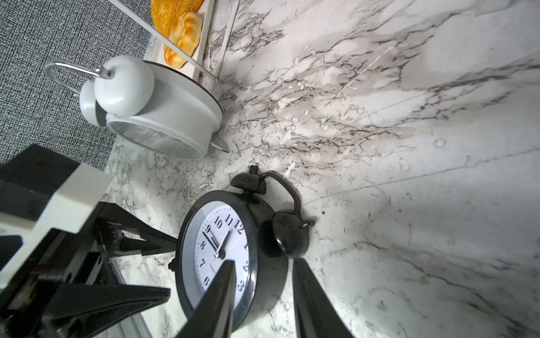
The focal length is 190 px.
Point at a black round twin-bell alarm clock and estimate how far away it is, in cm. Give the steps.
Position in the image: (233, 228)
Edges: (185, 218), (285, 276)
Apparent size = √((285 - 185)² + (276 - 218)²) = 116 px
True size ≈ 10.9 cm
Depth = focal length · true size / apparent size = 190 · 10.9 / 116 = 17.9 cm
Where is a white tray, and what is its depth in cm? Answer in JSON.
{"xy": [203, 12], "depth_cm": 38.5}
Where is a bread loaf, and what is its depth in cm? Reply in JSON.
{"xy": [184, 35], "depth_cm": 34.7}
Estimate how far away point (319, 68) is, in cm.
18.8
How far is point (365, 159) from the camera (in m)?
0.144
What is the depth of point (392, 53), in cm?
15.0
